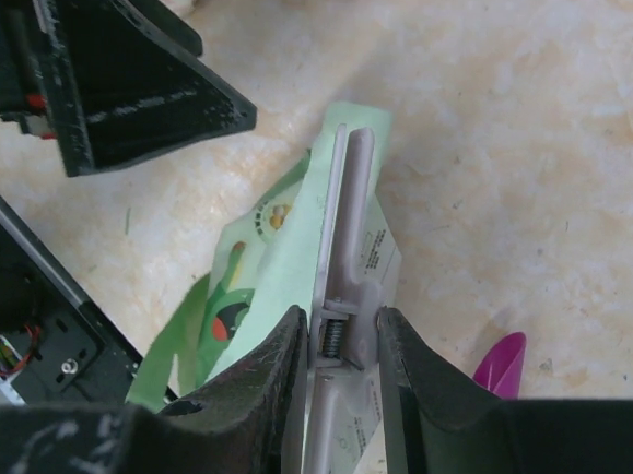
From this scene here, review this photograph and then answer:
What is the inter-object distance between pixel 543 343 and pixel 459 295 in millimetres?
80

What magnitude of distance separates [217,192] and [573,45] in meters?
0.335

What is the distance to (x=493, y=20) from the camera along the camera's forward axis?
15.37 inches

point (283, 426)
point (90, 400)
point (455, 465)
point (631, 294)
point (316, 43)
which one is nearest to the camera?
point (455, 465)

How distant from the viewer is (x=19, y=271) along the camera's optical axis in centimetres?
49.0

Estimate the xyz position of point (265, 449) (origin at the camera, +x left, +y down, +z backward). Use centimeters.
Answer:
(0.7, 3.1, -6.9)

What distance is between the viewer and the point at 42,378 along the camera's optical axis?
48.4 centimetres

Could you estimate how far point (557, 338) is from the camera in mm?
374

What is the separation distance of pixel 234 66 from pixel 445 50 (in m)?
0.192

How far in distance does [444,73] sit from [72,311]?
41.7 centimetres

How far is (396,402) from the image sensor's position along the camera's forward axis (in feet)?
0.293

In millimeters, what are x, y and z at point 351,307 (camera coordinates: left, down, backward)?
(-11, 22, -148)

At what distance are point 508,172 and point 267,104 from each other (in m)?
0.223

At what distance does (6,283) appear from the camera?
1.522 feet

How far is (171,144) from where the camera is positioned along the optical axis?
0.705 ft

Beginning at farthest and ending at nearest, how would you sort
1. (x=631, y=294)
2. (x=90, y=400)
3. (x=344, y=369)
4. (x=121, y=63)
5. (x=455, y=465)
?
(x=90, y=400) > (x=631, y=294) > (x=121, y=63) > (x=344, y=369) > (x=455, y=465)

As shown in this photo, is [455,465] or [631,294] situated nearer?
[455,465]

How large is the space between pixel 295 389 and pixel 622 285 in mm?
362

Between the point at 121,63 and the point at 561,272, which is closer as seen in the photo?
the point at 121,63

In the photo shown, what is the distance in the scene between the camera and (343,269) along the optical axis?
0.514ft

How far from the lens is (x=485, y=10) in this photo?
0.392 metres

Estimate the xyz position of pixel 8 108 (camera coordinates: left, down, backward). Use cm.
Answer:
(11.7, -4.9, -19.3)

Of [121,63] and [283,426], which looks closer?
[283,426]
